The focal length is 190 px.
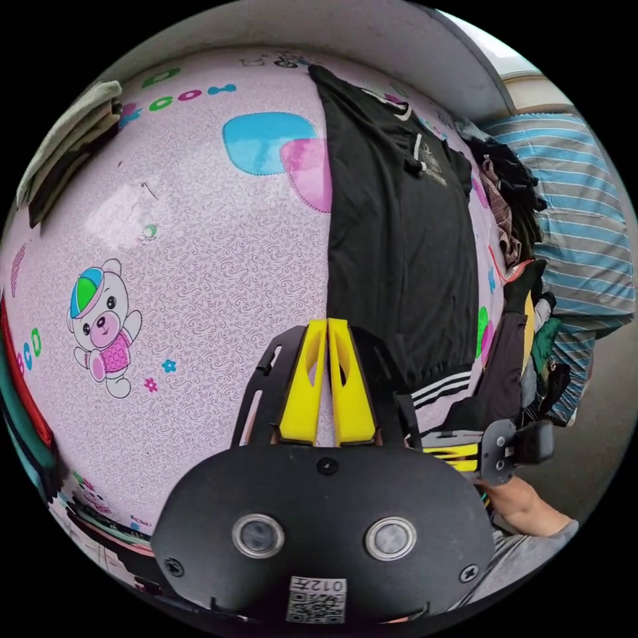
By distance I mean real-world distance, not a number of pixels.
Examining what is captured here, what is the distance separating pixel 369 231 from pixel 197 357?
29.7cm

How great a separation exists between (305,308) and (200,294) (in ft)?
0.43

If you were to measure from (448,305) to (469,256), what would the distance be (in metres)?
0.19

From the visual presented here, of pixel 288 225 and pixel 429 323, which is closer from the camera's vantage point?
pixel 288 225

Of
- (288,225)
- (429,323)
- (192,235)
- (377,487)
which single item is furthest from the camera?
(429,323)

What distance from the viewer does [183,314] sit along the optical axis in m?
0.18

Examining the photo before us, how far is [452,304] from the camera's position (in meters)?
0.36

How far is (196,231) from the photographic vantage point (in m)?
0.18

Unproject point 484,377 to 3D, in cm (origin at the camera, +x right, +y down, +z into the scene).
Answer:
(54.5, 17.9, 46.1)

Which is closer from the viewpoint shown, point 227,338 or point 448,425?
point 227,338

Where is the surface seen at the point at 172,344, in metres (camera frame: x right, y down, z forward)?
(-0.175, 0.024, 0.179)

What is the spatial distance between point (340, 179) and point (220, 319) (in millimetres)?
271

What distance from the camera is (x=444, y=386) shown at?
377 millimetres

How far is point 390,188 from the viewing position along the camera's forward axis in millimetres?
278

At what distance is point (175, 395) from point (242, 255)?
0.633ft

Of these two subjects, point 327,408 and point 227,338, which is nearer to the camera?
point 227,338

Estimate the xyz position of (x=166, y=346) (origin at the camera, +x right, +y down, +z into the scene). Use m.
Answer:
(-0.182, 0.027, 0.176)

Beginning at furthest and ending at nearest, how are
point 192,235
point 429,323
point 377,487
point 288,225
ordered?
point 429,323
point 288,225
point 192,235
point 377,487

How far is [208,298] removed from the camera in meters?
0.19

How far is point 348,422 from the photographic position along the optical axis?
2.57 inches

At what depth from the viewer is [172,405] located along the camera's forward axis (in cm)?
17.8

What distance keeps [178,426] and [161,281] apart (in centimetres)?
18.5

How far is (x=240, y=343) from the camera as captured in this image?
21.1cm
